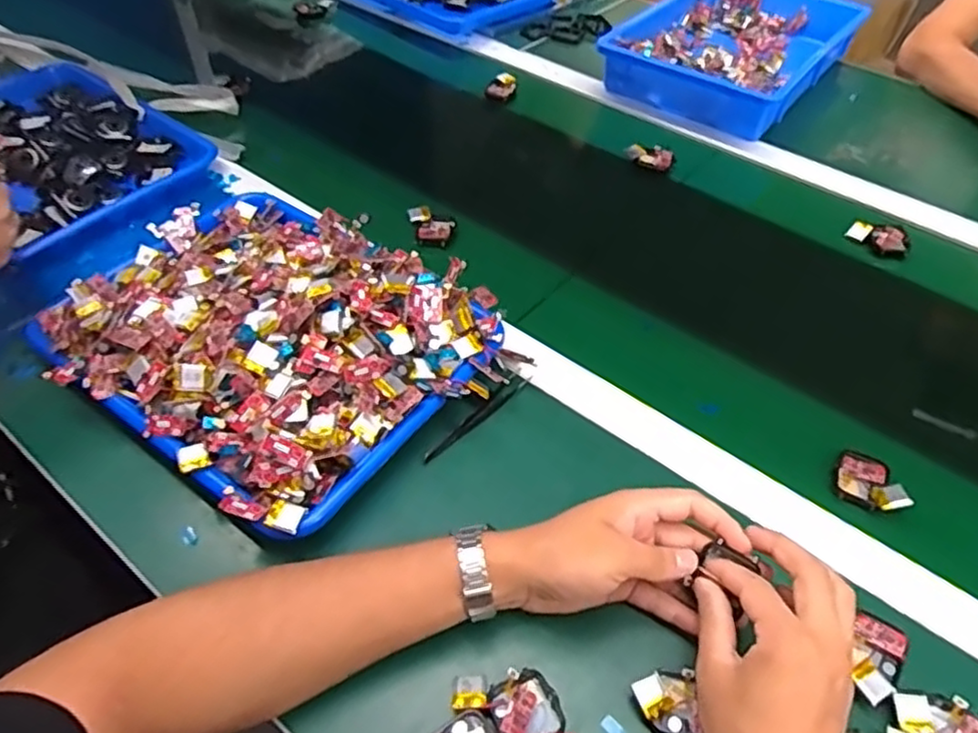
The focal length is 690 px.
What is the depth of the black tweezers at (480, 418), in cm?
55.3
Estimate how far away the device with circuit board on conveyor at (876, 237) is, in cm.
71.5
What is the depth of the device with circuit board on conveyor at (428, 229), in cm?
70.3
